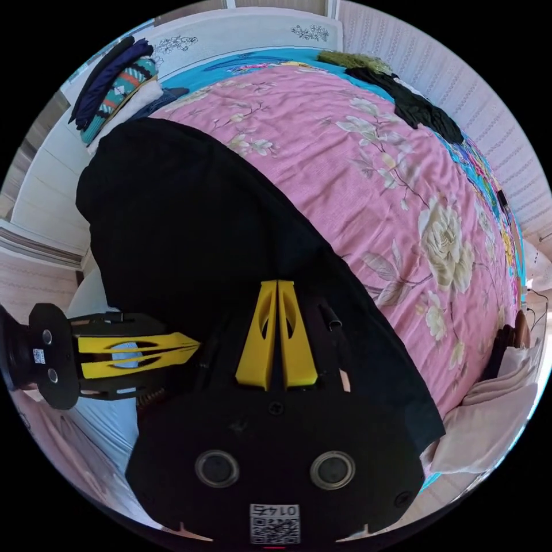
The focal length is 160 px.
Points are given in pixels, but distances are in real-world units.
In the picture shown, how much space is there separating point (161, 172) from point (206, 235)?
16.0cm

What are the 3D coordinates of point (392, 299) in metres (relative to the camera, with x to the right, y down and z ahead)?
(0.168, 0.026, 0.195)

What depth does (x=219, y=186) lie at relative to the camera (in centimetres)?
19.5

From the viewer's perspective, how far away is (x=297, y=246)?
7.50 inches

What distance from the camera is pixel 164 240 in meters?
0.184

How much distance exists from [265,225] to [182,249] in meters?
0.112

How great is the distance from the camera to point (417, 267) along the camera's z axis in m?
0.197

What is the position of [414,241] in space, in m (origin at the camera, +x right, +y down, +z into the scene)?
(0.240, -0.069, 0.212)

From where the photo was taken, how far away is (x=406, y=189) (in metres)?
0.227

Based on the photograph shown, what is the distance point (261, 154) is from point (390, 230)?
9.65 inches

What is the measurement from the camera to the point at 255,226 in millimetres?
192

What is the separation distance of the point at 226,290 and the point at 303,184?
19.1 cm

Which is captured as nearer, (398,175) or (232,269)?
(232,269)

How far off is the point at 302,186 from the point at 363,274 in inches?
6.15

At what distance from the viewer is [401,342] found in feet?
0.565

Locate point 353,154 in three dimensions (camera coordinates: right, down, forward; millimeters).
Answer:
(147, -240, 229)

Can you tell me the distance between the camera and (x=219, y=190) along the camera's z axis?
7.65 inches

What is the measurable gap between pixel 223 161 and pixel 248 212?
10.4 centimetres

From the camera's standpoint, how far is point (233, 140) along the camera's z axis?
21.8 cm
